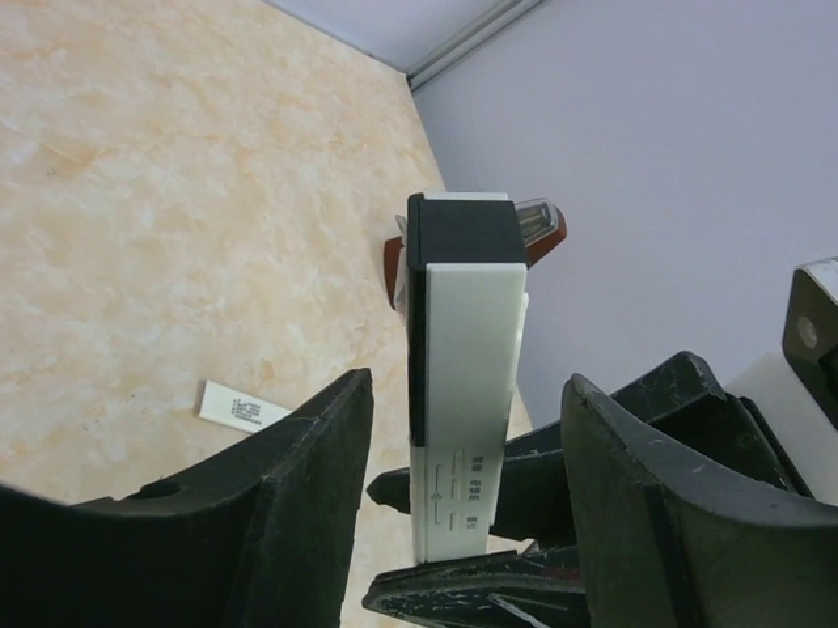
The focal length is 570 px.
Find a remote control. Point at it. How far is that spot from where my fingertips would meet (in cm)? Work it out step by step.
Where the fingertips would meet: pixel (462, 387), depth ≈ 14.9 cm
Remote control: pixel (474, 314), depth ≈ 10.7 cm
Forward = object depth - fingertip depth = 10.7 - 14.9 = -4.2 cm
Right of the fingertips ≈ 0.2 cm
Down from the fingertips ≈ -1.9 cm
Total distance = √(forward² + right² + down²) = √((-4.2)² + 0.2² + (-1.9)²) = 4.6 cm
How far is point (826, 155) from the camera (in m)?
0.679
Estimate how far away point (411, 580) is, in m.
0.165
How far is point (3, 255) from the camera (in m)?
0.336
